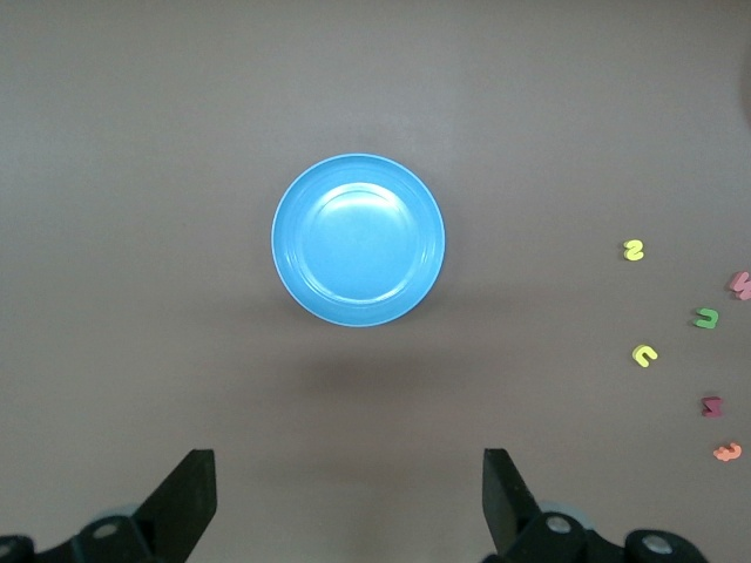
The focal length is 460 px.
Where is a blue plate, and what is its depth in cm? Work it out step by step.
Location: (358, 241)
Opposite edges: (271, 240), (445, 240)
Size in the image = 445 - 271 = 174 px
Physical size ≈ 19.8 cm
Distance = focal length * physical size / size in the image = 460 * 19.8 / 174 = 52.3 cm
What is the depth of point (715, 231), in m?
0.542
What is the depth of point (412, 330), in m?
0.558
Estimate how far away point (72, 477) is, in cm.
58.9
